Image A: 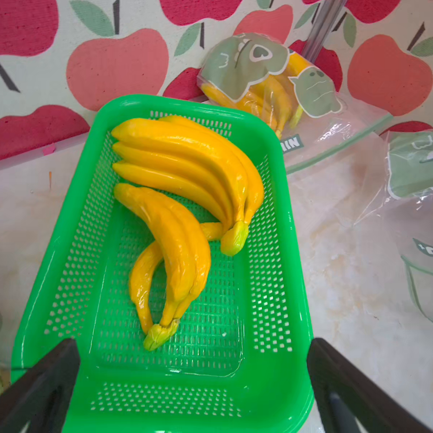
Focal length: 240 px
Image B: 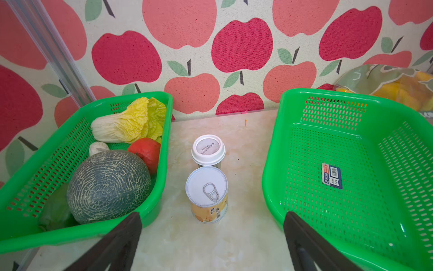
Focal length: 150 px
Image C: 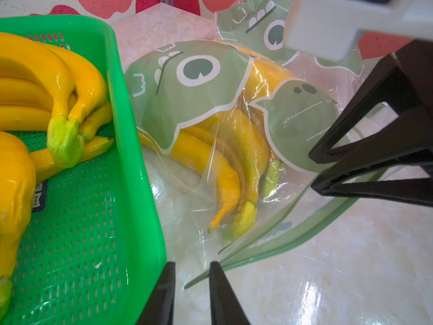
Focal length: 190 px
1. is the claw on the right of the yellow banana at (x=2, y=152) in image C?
Yes.
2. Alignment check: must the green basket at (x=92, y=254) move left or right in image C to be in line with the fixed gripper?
right
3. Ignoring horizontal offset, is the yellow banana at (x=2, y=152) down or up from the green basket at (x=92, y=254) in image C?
up
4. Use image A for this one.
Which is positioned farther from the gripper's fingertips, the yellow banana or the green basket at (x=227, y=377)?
yellow banana
